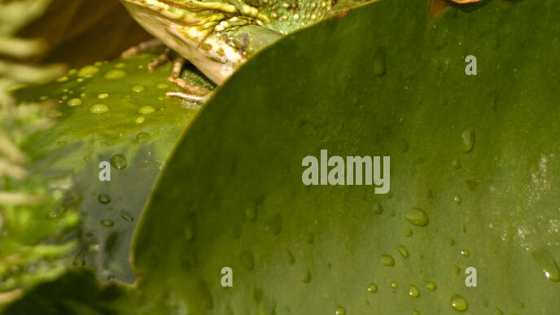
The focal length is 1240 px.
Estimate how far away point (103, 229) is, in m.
0.197
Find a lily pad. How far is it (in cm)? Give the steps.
Location: (110, 145)
Edges: (98, 274), (115, 60)
Span in the image = sqrt((115 - 98)^2 + (274 - 60)^2) = 215 px
Actual span: about 3.5 cm
Distance from the camera = focal length * actual span / span in the image = 1240 * 3.5 / 215 = 20.2 cm
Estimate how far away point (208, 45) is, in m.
0.247
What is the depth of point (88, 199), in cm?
19.9
